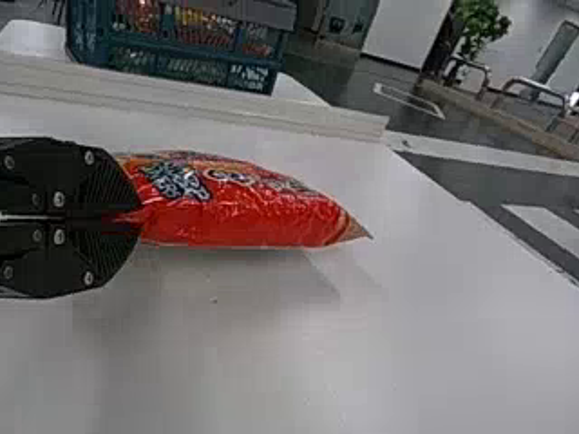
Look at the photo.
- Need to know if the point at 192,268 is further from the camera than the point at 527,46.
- No
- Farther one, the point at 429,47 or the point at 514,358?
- The point at 429,47
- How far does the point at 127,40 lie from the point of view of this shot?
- Around 19.1 in
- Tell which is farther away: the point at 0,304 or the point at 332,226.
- The point at 332,226
